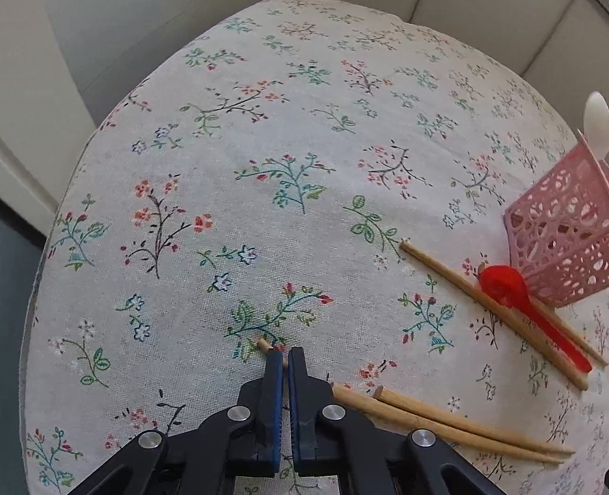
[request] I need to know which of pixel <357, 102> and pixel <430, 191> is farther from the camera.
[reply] My answer is pixel <357, 102>.
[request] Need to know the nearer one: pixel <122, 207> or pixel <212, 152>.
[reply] pixel <122, 207>
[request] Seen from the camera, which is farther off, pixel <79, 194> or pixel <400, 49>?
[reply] Looks like pixel <400, 49>.
